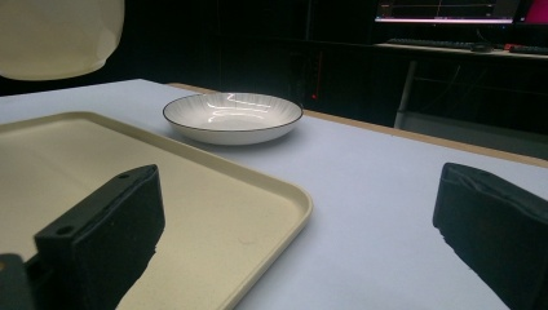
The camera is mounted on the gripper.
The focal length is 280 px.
Pixel <101, 151> lies at roughly 299 mm from the camera.
The photo places pixel <465, 297> at a depth of 158 mm.
Looking at pixel <169, 283> and pixel <344, 63>, the camera sits closer to pixel <169, 283>.
Pixel <106, 118> sits 362 mm from the camera.
